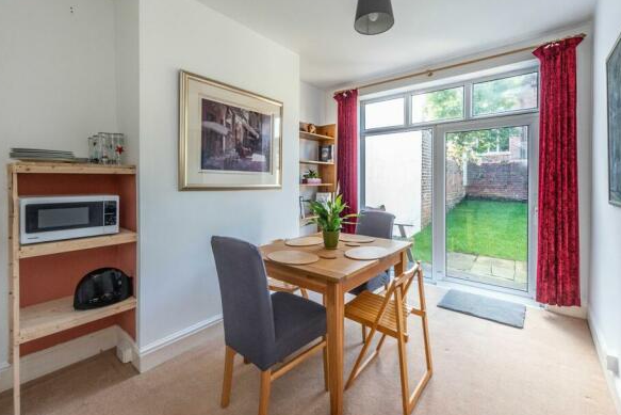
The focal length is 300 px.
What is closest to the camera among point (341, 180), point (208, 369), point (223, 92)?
point (208, 369)

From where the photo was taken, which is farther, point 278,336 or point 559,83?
point 559,83

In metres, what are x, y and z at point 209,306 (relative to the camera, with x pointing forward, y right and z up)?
(2.44, -0.82, -0.80)

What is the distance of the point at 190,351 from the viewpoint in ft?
7.40

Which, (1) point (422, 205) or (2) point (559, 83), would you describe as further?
(1) point (422, 205)

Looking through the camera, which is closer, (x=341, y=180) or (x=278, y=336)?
(x=278, y=336)

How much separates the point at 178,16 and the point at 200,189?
124cm

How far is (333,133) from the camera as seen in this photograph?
13.3ft

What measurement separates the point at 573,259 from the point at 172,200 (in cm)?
338

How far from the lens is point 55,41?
1.95 m

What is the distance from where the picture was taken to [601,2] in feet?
6.88

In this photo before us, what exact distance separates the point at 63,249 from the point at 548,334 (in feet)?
11.4

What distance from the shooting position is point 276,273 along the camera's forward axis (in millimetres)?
1782

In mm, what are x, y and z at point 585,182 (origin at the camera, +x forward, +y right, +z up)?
(2554, 2420, 218)

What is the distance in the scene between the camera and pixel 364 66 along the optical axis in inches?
137

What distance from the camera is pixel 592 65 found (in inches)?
96.6

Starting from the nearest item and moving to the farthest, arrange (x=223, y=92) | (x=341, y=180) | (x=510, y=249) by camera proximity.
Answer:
(x=223, y=92)
(x=510, y=249)
(x=341, y=180)

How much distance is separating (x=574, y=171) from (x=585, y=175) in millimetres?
127

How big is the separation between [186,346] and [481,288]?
3057 mm

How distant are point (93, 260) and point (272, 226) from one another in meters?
1.42

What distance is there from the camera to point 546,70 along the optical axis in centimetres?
261

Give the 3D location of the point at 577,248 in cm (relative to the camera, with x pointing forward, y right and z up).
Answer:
(258, 236, -35)

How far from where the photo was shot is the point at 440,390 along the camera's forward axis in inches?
69.4
